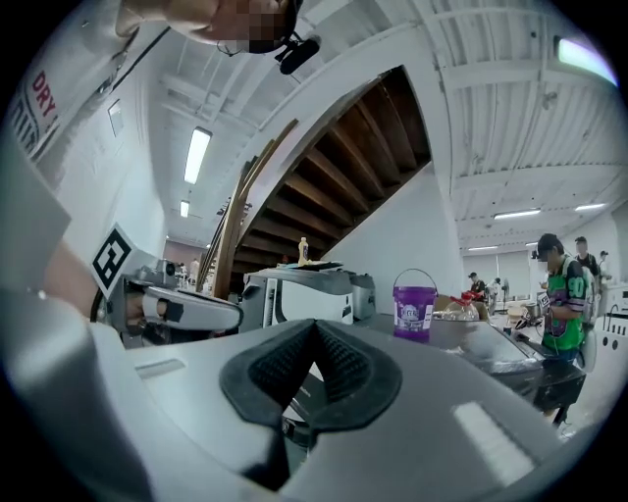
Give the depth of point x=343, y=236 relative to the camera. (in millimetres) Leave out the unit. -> 2114
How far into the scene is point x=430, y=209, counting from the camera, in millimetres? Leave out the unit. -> 1466
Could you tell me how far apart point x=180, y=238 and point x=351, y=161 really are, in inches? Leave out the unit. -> 271.1
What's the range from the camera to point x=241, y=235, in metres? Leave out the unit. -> 1.442
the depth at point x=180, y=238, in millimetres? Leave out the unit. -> 4749
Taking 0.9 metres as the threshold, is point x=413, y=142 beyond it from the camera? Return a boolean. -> True
